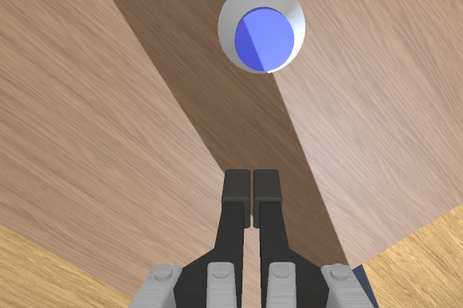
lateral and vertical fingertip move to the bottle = Right: 5 millimetres, up: 51 millimetres.
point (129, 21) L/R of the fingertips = Left.
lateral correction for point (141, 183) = Left: 118 millimetres.
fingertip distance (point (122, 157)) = 236 millimetres.
